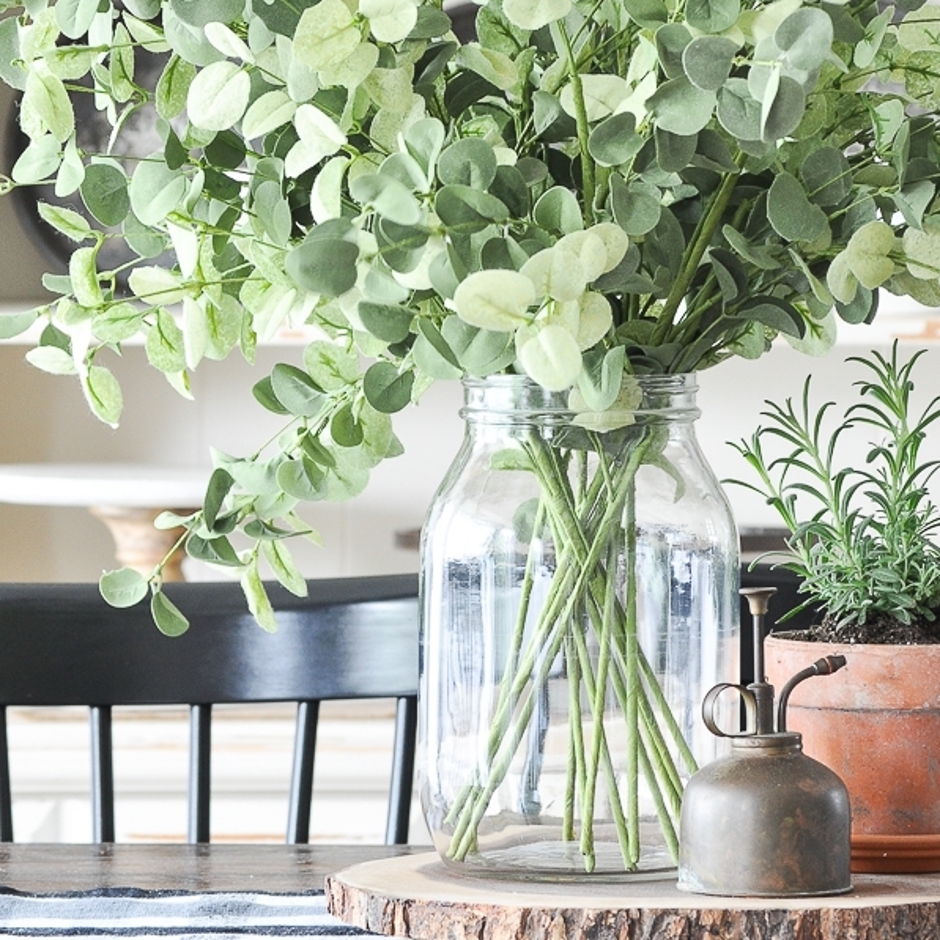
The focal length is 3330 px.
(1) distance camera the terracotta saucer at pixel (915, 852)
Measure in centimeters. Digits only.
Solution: 166.6
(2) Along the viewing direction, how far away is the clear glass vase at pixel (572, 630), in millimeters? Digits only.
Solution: 1573
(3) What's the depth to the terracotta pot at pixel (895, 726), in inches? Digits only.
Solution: 65.5
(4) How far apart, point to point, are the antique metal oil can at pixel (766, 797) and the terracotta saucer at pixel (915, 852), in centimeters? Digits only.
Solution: 16.6
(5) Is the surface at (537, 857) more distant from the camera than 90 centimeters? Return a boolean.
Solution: true
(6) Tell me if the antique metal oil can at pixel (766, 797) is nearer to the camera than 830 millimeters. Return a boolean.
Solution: false
